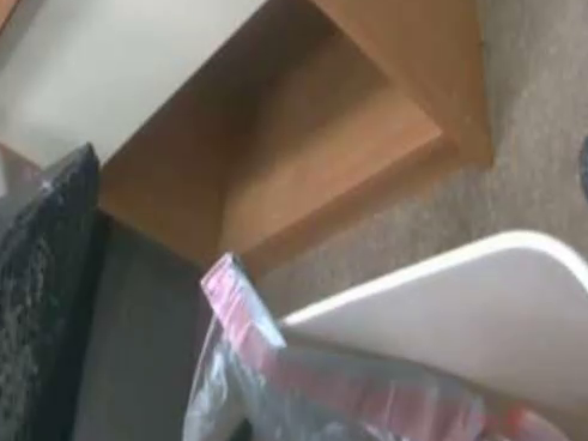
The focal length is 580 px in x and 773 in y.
From the viewpoint, the spot at pixel (284, 233) is farther than the spot at pixel (406, 116) by approximately 11.8cm.
From the viewpoint, the spot at pixel (280, 128) is farther than the spot at pixel (531, 28) by approximately 19.2cm.
From the viewpoint, the spot at pixel (320, 206) is farther than the spot at pixel (78, 124) by approximately 12.7cm.
Relative to the camera, the spot at pixel (92, 403) sits at a depth of 76.8cm.
As the crow flies, the spot at pixel (284, 233) to the spot at pixel (92, 403) is 29.9cm.
The spot at pixel (78, 124) and the spot at pixel (406, 116) sit about 35.7cm from each other.
The 3D distance between the spot at pixel (320, 206) and the spot at pixel (280, 128) comes to 14.4cm.
